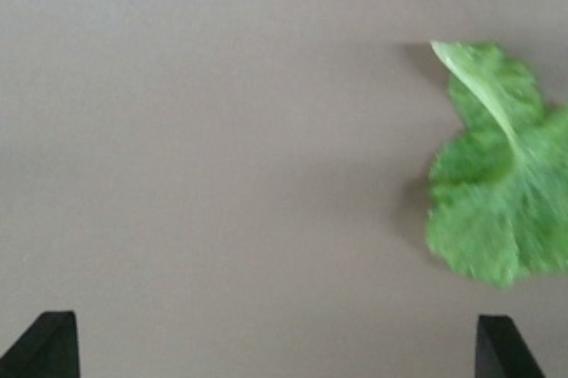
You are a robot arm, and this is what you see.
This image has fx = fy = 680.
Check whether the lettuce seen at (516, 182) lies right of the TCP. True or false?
true
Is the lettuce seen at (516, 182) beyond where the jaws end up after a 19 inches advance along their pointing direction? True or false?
false
